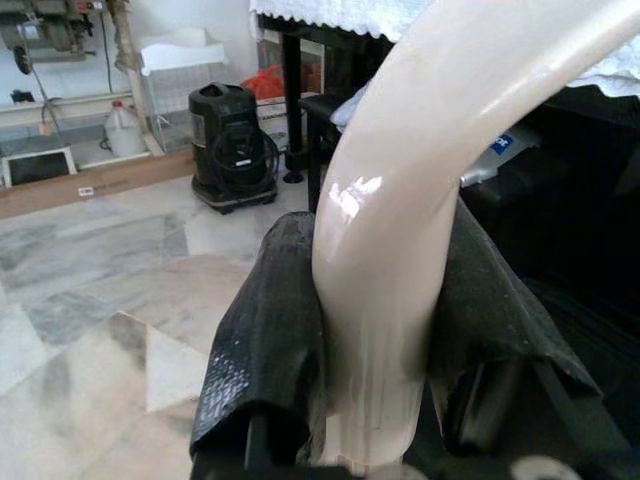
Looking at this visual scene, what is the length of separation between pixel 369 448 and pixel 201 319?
1.038m

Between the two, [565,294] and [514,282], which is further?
[565,294]

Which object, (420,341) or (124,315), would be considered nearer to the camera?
(420,341)

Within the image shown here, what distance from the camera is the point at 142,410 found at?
2.811 ft

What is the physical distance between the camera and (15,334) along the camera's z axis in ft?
3.313

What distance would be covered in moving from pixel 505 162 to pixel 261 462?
857 millimetres

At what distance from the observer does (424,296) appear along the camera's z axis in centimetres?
6.2

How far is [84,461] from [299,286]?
0.952 m

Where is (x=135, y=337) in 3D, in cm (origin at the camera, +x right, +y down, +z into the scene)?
(-46.0, 25.9, 100.6)

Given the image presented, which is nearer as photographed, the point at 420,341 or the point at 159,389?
the point at 420,341

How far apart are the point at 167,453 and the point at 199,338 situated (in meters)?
0.273

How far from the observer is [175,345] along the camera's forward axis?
0.988 m

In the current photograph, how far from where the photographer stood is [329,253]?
61mm

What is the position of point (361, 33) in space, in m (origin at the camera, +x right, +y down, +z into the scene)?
(0.102, -0.495, 1.001)

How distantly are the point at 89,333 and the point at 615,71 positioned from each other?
1.177m

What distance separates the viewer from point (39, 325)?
1.033 m

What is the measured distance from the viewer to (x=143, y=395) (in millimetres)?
884

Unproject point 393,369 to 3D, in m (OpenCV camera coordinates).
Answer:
(0.013, 0.023, 0.069)

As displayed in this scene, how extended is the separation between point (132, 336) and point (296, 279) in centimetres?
107.8

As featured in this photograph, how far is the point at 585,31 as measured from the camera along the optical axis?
0.219 feet

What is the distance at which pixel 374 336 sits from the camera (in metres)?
0.065

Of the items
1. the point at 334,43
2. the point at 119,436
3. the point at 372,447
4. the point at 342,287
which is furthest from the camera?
the point at 334,43

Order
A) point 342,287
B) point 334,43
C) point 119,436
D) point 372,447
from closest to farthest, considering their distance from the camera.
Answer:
point 342,287, point 372,447, point 119,436, point 334,43
